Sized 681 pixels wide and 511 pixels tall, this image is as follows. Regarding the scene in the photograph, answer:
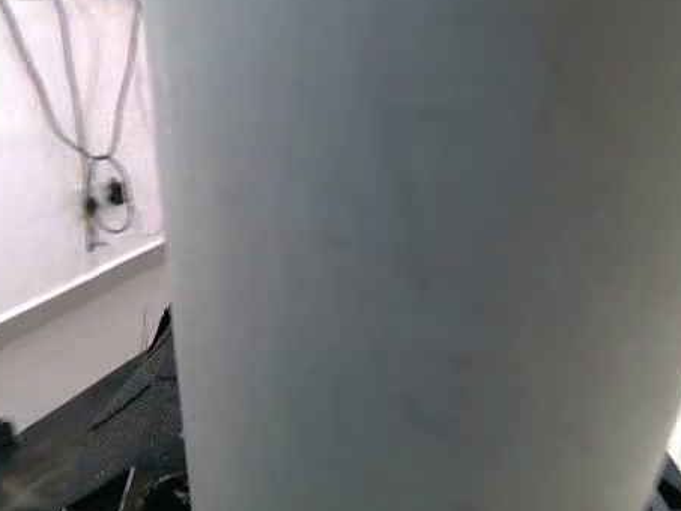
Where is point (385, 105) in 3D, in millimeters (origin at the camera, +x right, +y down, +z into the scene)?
(3, -10, 42)

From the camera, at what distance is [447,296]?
4.7 cm

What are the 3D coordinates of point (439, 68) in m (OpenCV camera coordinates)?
(0.007, -0.012, 0.041)

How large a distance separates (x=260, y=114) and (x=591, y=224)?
0.083 ft

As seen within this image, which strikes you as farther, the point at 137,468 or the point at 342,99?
the point at 137,468

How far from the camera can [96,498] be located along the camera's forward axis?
6.6 cm

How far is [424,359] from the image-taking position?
4.9cm

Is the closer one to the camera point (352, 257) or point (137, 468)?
point (352, 257)

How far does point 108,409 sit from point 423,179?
5.9cm

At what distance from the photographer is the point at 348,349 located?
0.162 ft

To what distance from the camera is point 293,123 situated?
0.143ft

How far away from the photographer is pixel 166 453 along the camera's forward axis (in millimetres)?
70

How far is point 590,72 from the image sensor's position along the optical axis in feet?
0.134

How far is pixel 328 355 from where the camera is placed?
50 mm

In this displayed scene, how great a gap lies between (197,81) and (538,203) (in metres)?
0.027

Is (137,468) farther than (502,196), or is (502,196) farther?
(137,468)

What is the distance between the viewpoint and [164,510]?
6.6cm

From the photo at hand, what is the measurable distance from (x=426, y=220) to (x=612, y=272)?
1.5 cm

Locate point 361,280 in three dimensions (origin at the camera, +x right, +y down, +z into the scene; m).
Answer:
(0.002, 0.002, 0.047)

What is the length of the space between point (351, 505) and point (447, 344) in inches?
0.74
